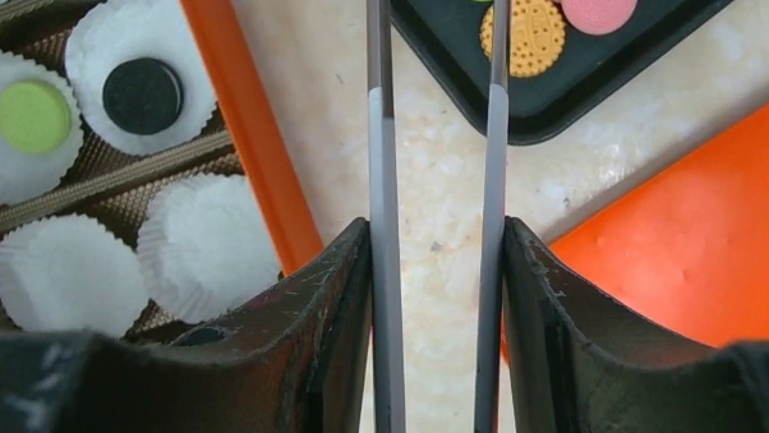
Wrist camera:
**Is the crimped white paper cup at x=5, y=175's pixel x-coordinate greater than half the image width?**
no

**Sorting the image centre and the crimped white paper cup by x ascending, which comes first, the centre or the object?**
the object

